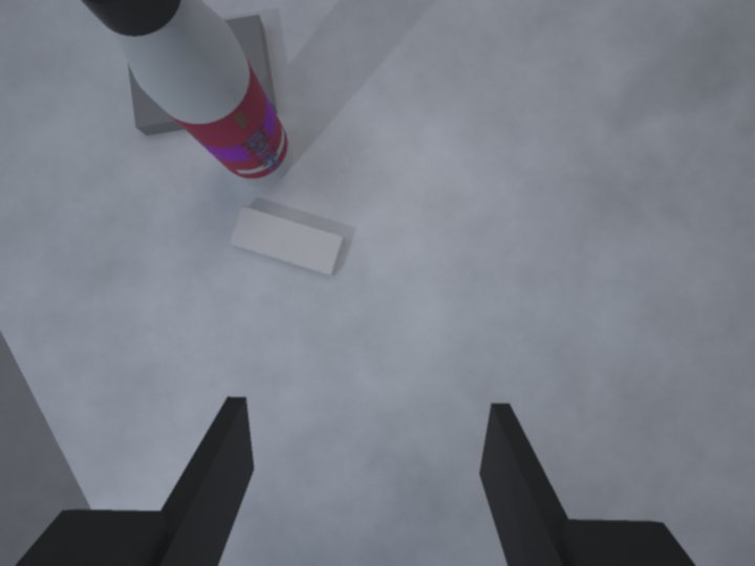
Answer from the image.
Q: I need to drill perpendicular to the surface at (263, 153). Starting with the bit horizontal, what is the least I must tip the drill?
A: about 0 degrees
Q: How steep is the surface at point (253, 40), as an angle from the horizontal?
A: about 0 degrees
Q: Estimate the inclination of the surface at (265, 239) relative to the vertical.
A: about 90 degrees
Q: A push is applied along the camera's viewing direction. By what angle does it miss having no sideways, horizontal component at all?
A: about 4 degrees
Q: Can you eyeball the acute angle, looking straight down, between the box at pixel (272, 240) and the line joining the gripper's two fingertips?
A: about 16 degrees
